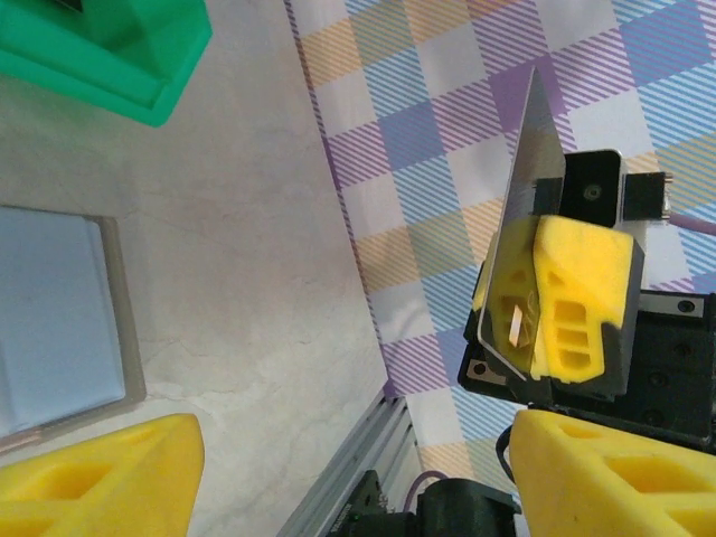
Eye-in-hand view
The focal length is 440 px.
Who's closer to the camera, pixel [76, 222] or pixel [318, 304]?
pixel [76, 222]
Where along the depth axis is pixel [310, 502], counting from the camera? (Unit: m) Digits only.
0.378
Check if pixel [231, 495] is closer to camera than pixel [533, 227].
No.
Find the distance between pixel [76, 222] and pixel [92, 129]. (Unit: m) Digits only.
0.067
